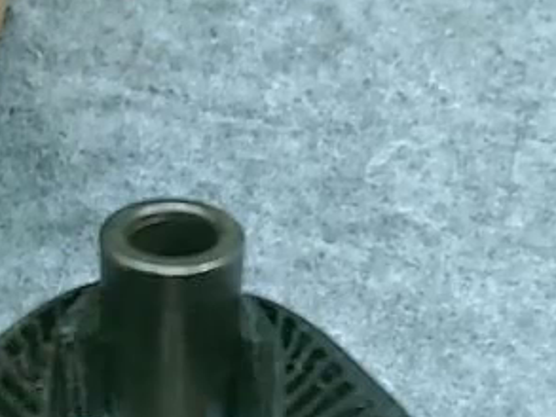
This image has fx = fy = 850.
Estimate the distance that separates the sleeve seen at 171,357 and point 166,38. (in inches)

3.4

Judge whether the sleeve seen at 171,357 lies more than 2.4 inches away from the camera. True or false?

True.

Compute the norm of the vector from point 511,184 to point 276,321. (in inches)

3.0

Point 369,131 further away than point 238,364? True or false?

True.

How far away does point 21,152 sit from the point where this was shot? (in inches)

6.9

